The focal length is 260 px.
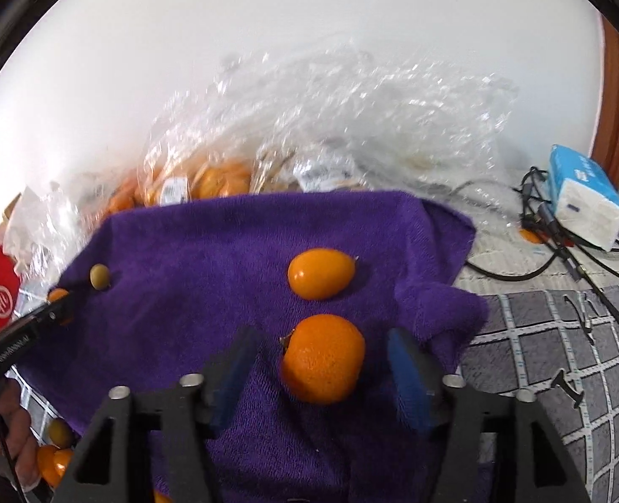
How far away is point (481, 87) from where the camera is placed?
152 mm

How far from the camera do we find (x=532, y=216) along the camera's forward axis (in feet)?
0.629

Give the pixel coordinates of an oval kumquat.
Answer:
(321, 273)

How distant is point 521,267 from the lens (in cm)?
15.5

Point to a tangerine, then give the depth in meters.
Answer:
(323, 357), 0.099 meters

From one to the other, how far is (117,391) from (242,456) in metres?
0.075

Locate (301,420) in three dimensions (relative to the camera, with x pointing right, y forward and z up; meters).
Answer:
(-0.005, 0.110, -0.083)

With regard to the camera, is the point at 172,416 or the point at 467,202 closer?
the point at 172,416

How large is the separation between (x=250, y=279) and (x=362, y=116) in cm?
18.2

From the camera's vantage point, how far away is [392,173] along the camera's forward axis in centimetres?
22.2

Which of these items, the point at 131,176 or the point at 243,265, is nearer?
the point at 243,265

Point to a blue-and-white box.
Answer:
(583, 195)

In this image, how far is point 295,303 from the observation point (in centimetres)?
16.4

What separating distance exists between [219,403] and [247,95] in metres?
0.298

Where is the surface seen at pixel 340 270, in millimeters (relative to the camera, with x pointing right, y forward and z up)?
(18, 152, -11)

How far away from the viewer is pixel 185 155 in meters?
0.287

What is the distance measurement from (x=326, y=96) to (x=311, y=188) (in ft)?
0.371

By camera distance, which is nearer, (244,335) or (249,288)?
(244,335)

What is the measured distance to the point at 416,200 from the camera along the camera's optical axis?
174mm

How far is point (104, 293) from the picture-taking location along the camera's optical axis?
0.201 m
